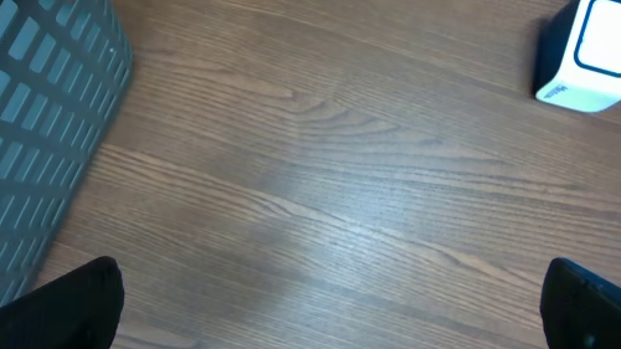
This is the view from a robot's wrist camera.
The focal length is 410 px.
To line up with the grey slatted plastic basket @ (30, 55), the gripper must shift left.
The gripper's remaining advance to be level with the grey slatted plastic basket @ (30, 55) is 0.178 m.
